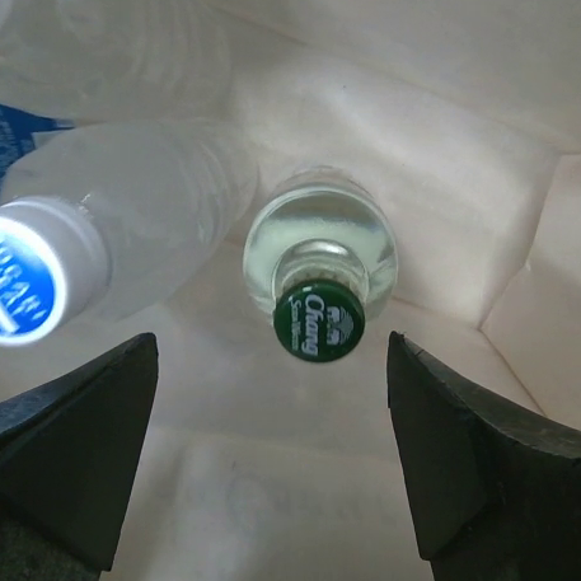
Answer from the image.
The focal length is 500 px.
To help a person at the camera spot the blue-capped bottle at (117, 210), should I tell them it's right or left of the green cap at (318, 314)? left
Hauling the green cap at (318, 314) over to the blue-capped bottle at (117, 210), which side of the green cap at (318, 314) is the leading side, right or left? left
